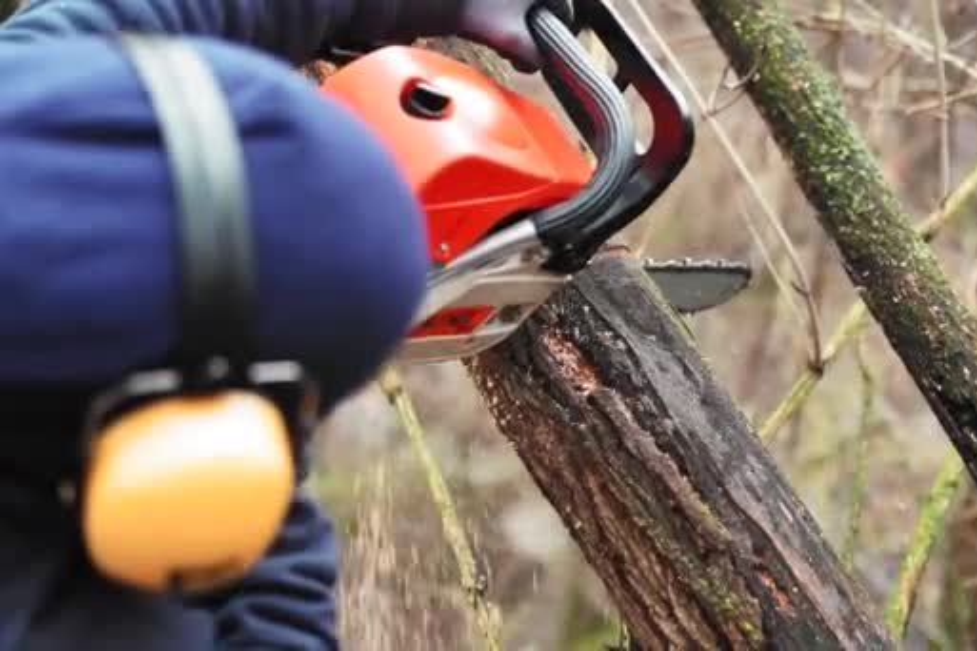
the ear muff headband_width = 3.0 centimeters
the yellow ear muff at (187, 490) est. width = 8.7 centimeters
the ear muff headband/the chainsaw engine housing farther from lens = the chainsaw engine housing
